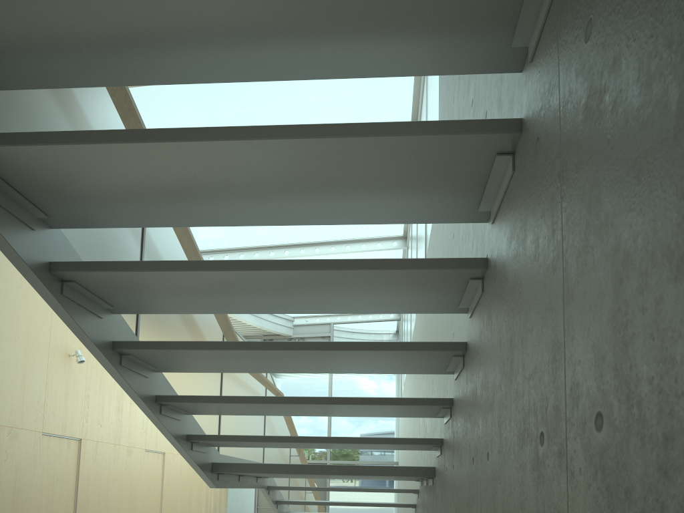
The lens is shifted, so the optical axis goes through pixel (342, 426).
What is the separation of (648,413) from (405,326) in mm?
11676

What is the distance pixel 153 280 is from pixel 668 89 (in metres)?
1.74

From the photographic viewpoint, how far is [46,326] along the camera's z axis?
7.28 meters

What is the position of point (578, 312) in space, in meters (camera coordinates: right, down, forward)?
(0.40, -0.19, 0.97)

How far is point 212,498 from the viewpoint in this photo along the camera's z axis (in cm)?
1433

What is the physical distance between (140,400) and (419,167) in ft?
5.87

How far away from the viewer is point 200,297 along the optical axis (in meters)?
2.22

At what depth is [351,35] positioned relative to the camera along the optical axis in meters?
1.31

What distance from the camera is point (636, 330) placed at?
0.74 meters

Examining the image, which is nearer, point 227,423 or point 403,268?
point 403,268

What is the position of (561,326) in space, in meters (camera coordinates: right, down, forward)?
(0.41, -0.19, 1.06)

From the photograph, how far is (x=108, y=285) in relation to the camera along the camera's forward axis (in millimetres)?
2109

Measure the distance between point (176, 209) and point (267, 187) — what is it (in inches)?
13.7

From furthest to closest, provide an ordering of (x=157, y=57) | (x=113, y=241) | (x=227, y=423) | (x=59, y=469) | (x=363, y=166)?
(x=59, y=469) > (x=227, y=423) > (x=113, y=241) > (x=363, y=166) > (x=157, y=57)

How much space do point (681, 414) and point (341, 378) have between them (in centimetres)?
1535

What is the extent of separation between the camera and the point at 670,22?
66 centimetres

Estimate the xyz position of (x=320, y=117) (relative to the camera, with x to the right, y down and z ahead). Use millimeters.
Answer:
(-264, -3881, 7124)

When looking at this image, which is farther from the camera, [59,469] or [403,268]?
[59,469]

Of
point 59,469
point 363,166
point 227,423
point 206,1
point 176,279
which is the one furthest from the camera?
point 59,469

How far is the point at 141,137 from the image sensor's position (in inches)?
58.4

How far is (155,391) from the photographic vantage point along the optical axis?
292 cm

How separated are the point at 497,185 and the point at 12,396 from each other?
6610mm
